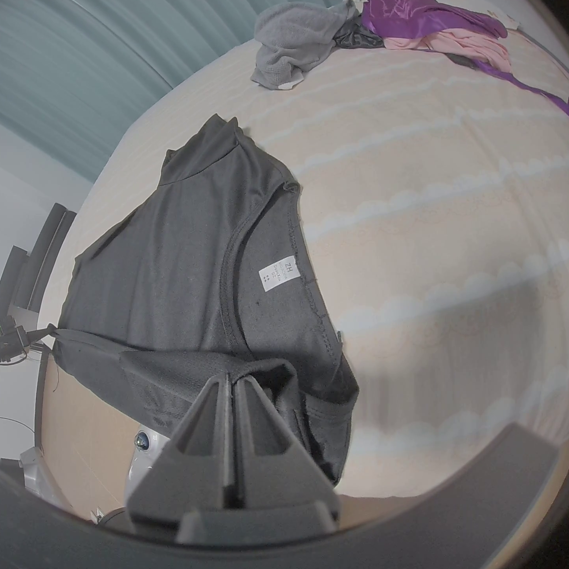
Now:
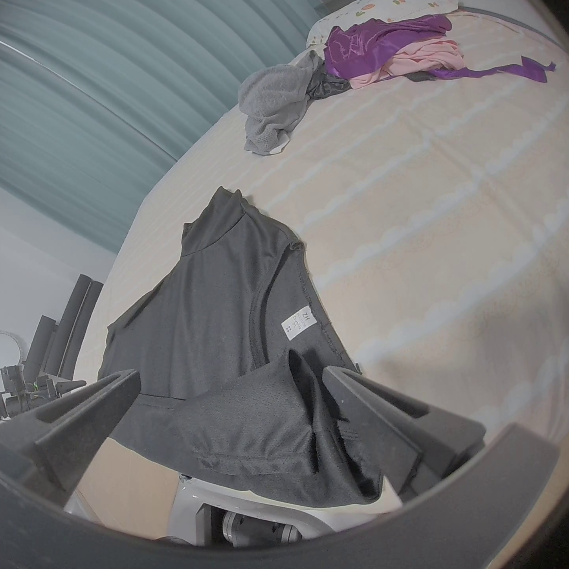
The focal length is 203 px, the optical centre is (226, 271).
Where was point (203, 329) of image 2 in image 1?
[171, 266]
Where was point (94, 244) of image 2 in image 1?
[73, 172]
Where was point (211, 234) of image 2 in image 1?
[195, 163]
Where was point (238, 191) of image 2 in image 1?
[234, 120]
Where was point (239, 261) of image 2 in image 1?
[222, 196]
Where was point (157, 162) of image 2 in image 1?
[153, 91]
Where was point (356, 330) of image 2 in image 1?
[344, 294]
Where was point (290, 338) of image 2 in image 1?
[266, 289]
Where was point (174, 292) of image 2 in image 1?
[146, 224]
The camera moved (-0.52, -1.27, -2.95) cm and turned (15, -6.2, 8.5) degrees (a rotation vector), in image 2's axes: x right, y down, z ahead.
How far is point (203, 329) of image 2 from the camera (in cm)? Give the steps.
Match in image 1: (171, 266)
Lens distortion: small
Corrected for the turn = (171, 266) rotated by (-15, 6.2, -8.5) degrees = (196, 326)
Parallax in x = 196 − 203 = -7 px, too small to triangulate
Depth by eye ≈ 26.1 cm
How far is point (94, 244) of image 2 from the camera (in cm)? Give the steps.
Match in image 1: (73, 172)
Lens distortion: too large to triangulate
Depth by eye ≈ 236.6 cm
